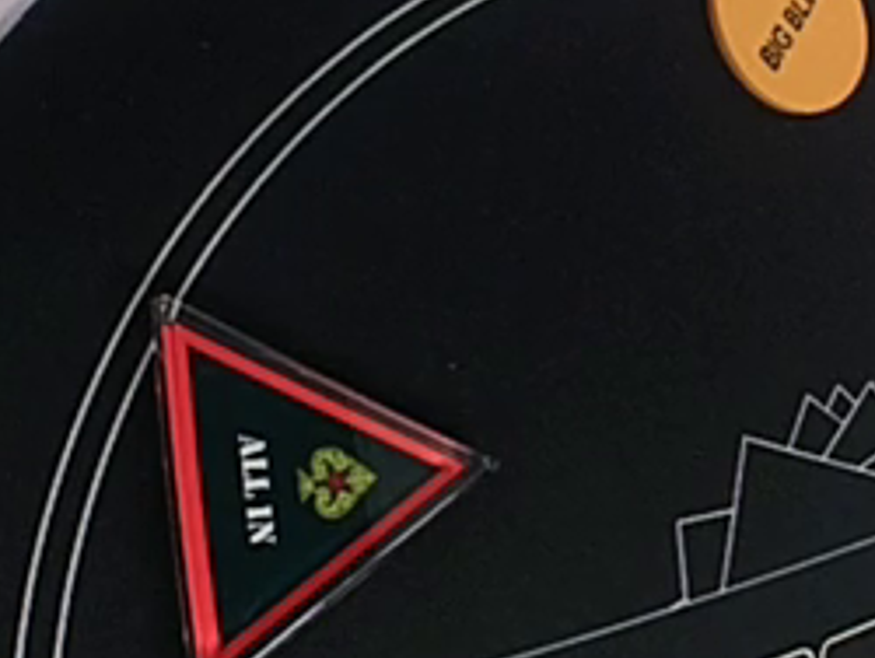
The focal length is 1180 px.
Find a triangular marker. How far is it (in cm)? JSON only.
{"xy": [295, 481], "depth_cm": 20.2}
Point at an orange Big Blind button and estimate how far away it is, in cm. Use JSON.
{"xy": [785, 1], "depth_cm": 27.6}
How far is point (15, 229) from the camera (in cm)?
18.2
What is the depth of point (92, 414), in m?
0.187
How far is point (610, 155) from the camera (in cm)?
24.8
